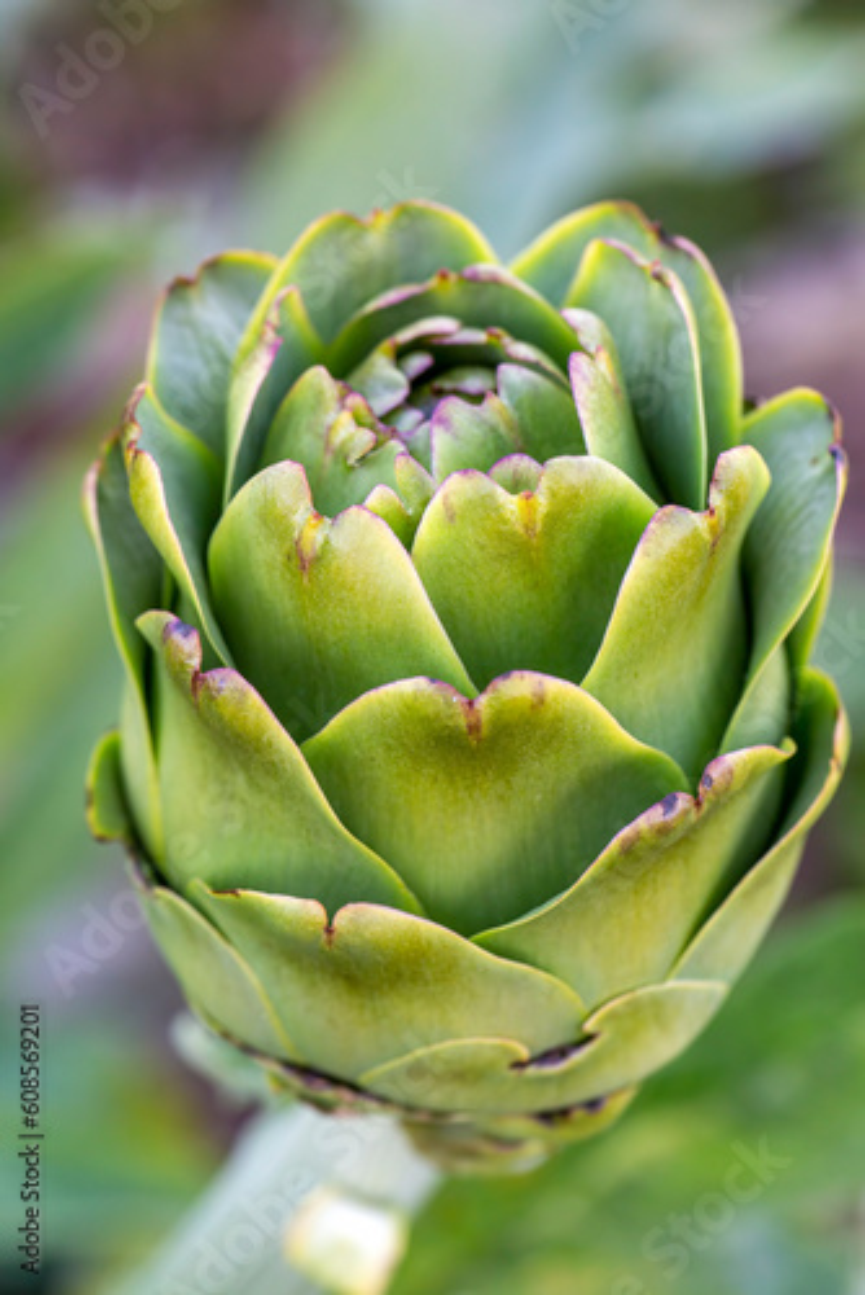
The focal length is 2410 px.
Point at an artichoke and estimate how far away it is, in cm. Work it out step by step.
Location: (467, 661)
Edge pixels: (459, 218), (475, 1166)
Apparent span = √((475 - 459)² + (1166 - 218)²) = 948 px
Actual span ≈ 10.4 cm
Distance = focal length × actual span / apparent span = 2410 × 10.4 / 948 = 26.4 cm
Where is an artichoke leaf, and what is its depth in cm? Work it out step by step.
Location: (125, 607)
Edge pixels: (110, 441), (151, 850)
Apparent span = √((151 - 110)² + (850 - 441)²) = 411 px
Actual span ≈ 4.7 cm
Distance = focal length × actual span / apparent span = 2410 × 4.7 / 411 = 27.6 cm
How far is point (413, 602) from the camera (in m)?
0.251
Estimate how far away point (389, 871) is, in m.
0.257
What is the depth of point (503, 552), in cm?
25.5
